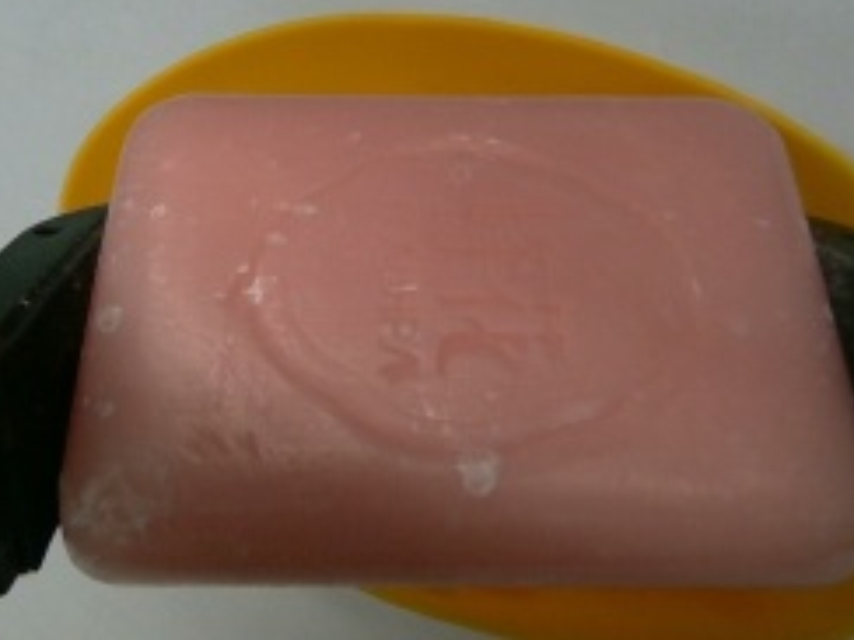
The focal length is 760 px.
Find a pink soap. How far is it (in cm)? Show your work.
Pixel: (463, 365)
Opposite edges: (89, 342), (834, 342)
Size in the image = 834 − 89 = 745 px
Physical size ≈ 7.4 cm
Depth = focal length × physical size ÷ size in the image = 760 × 7.4 ÷ 745 = 7.5 cm
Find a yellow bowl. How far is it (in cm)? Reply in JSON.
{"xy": [376, 54], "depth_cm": 11.8}
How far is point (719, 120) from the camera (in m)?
0.086
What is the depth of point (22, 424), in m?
0.070
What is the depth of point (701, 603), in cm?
8.4
